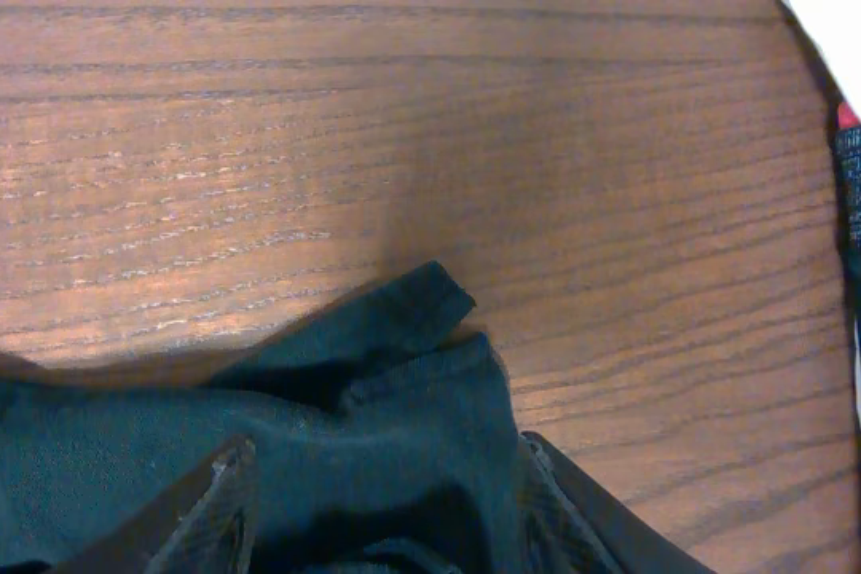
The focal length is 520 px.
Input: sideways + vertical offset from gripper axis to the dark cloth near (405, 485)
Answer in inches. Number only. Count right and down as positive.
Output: (0.3, 2.1)
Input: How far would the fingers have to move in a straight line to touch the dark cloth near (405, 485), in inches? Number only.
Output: 2.9
